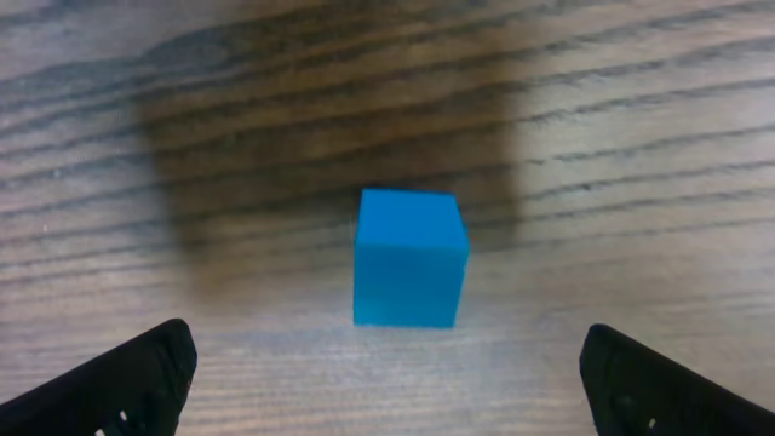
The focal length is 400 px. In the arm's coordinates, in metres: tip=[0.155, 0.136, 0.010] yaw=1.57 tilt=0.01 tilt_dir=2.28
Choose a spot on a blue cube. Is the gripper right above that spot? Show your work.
Blue cube: at (409, 273)
Spot straight below the gripper: (387, 275)
Error right in the picture ≈ 0.005 m
Error up in the picture ≈ 0.020 m
Picture right, in the arm's axes = (cos(yaw), sin(yaw)) = (cos(1.57), sin(1.57)) = (0.001, 1.000)
Picture up, in the arm's axes = (-sin(yaw), cos(yaw)) = (-1.000, 0.001)
Move = error right × picture right + error up × picture up = 0.005 × (0.001, 1.000) + 0.020 × (-1.000, 0.001) = (-0.020, 0.005) m
Target = tip + move = (0.155, 0.136) + (-0.020, 0.005) = (0.135, 0.141) m
Length of the move = √((-0.020)² + 0.005²) = 0.021 m
Lined up (within 0.02 m)? 0.021 ≥ 0.02, so no
